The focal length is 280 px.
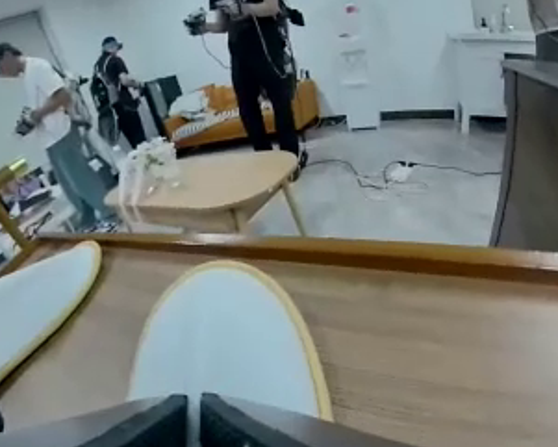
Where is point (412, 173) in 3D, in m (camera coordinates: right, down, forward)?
(0.841, -0.319, 1.800)

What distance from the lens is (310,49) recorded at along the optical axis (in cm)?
278.6

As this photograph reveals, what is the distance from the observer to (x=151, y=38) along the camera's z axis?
10.525 ft

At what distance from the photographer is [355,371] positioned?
0.127m

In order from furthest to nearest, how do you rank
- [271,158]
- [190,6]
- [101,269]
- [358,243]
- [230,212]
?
1. [190,6]
2. [271,158]
3. [230,212]
4. [101,269]
5. [358,243]

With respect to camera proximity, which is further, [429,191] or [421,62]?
[421,62]

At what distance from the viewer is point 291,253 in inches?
7.65

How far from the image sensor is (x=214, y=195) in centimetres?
93.6

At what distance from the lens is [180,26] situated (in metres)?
3.034

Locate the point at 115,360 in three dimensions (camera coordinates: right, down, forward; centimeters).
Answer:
(-10.9, 9.5, 15.5)

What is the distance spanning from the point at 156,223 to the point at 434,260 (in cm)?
109.8

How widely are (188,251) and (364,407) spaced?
17.9 centimetres

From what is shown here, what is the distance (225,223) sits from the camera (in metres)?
0.929

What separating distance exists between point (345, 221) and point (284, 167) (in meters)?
0.602

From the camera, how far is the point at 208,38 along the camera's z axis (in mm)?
3040

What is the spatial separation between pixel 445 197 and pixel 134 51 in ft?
13.436

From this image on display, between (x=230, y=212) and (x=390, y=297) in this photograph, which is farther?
(x=230, y=212)

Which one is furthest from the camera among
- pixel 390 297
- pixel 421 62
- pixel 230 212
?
pixel 421 62

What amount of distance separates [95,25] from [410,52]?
375.0 centimetres

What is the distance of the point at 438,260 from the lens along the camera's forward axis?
0.161 metres

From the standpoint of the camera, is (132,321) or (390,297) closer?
(390,297)

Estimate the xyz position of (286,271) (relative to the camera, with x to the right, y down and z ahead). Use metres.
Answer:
(0.006, 0.032, 0.191)

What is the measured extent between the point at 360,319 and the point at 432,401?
55 mm
